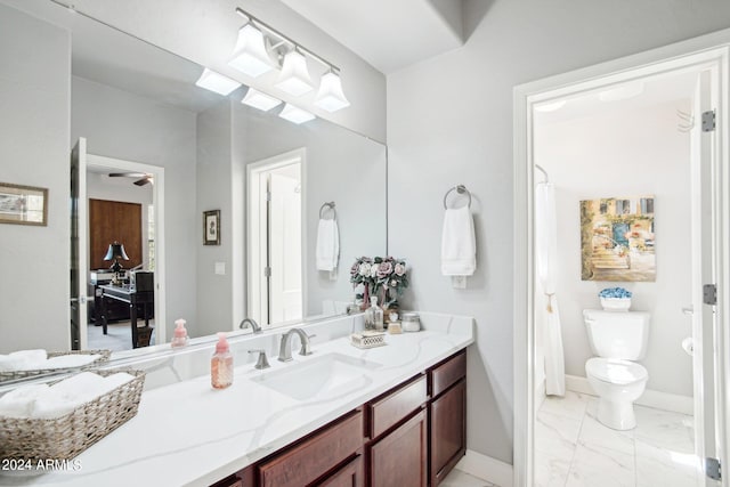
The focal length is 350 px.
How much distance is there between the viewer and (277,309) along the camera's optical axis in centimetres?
179

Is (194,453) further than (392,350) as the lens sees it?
No

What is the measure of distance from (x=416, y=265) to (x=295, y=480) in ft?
4.82

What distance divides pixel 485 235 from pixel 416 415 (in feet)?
3.37

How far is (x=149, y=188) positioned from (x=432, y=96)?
167 centimetres

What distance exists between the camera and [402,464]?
1456mm

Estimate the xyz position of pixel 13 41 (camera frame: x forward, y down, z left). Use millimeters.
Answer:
(976, -562, 979)

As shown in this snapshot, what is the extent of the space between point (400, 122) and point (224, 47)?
3.91 feet

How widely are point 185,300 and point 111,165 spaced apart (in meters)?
0.56

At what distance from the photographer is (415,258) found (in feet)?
7.41

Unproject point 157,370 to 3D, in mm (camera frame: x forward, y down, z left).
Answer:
(1241, 448, 733)

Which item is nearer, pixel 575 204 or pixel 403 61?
pixel 403 61

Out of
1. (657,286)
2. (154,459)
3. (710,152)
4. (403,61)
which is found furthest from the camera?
(657,286)

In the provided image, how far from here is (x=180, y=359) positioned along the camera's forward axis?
51.3 inches

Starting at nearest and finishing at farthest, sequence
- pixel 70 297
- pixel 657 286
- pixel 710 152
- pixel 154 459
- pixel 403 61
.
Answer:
pixel 154 459 → pixel 70 297 → pixel 710 152 → pixel 403 61 → pixel 657 286

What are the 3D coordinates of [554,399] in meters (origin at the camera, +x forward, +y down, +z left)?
(3.02, 1.34, -1.63)

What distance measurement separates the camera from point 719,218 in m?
1.47

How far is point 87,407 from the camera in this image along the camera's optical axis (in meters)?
0.82

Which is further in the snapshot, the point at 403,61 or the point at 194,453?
the point at 403,61

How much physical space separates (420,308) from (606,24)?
1.74m

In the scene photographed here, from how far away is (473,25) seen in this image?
6.68 feet

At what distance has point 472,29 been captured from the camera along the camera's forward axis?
2039 millimetres

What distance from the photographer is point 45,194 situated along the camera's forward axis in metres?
1.04
